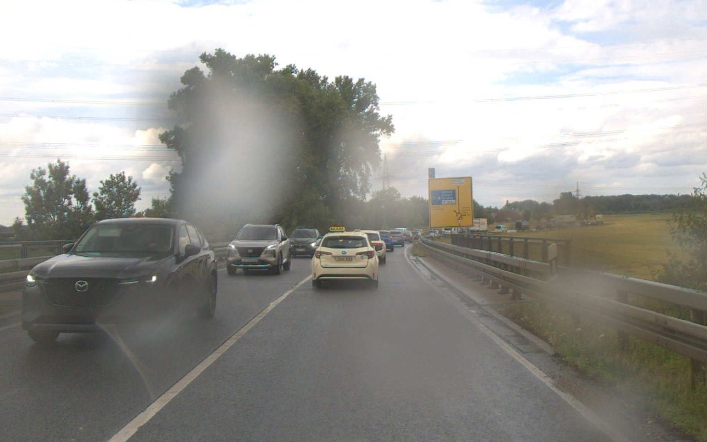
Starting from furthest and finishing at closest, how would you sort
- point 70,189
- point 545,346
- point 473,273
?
1. point 70,189
2. point 473,273
3. point 545,346

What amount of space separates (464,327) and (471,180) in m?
58.1

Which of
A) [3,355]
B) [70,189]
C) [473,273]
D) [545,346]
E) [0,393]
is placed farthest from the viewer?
[70,189]

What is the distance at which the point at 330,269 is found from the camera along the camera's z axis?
18477 mm

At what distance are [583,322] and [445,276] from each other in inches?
493

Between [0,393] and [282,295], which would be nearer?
[0,393]

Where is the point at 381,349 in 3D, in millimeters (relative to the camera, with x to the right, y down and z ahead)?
(364, 1579, 9472)

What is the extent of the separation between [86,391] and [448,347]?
4585 millimetres

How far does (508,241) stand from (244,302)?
9340 mm

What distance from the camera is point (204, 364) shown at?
8.50 metres

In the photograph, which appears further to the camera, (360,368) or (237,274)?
(237,274)

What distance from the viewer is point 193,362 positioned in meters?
8.62

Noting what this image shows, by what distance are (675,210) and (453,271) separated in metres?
14.1

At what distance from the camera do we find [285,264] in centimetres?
2653

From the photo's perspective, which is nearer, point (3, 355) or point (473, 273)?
point (3, 355)

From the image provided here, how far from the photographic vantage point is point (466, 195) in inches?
2707

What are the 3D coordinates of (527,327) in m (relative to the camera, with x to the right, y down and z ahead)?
(2.77, 1.60, 11.64)

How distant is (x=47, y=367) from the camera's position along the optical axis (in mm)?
8212

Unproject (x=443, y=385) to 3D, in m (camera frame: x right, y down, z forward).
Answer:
(0.91, 1.59, 7.43)

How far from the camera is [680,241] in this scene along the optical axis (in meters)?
10.9

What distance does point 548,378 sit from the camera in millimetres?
7592

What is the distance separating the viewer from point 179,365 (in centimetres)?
842

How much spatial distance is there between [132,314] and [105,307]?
385 mm
